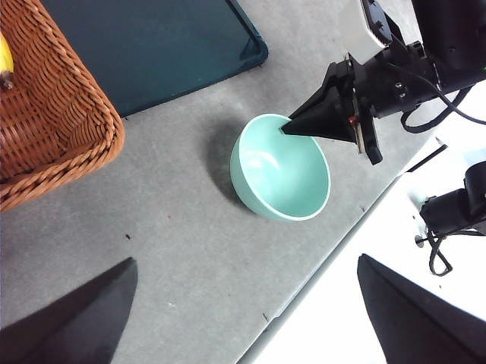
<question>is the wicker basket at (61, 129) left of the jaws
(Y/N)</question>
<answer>Y</answer>
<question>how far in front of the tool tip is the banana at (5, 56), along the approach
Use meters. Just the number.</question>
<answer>0.180</answer>
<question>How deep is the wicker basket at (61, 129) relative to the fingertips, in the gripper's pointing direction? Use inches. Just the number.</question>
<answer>7.5</answer>
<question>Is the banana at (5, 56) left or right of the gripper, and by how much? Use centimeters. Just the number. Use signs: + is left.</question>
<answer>+19.0</answer>
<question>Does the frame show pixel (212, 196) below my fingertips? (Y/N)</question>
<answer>N</answer>
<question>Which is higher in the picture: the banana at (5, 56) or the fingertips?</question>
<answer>the banana at (5, 56)</answer>
